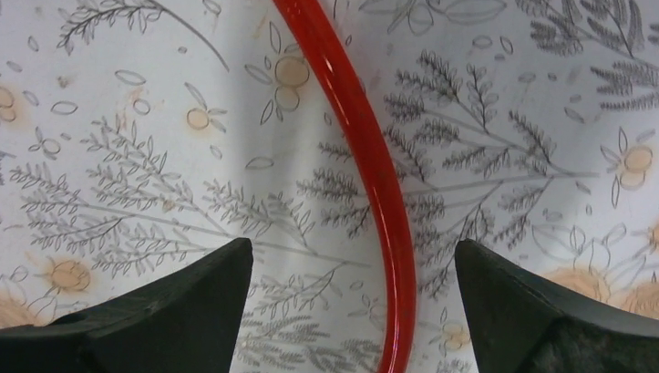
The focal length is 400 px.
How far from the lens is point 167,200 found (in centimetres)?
17.4

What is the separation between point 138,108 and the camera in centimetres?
16.0

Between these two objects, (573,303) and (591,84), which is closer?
(573,303)

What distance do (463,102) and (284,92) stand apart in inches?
2.65

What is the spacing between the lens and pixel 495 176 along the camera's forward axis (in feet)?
0.507

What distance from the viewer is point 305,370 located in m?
0.201

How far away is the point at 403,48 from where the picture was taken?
0.142m

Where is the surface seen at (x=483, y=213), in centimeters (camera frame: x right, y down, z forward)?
(6.5, 1.1, 16.1)

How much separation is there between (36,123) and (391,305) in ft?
0.550

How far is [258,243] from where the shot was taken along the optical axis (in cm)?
17.7

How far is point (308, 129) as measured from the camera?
0.156 metres

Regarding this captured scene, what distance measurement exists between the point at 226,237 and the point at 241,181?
28 mm

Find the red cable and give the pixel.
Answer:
(375, 186)

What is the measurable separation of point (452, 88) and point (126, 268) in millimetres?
165

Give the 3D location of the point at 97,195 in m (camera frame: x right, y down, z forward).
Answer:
(-0.100, 0.004, 0.176)

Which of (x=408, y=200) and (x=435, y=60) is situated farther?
(x=408, y=200)

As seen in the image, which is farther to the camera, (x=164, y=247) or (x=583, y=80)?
(x=164, y=247)

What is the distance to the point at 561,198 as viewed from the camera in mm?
155
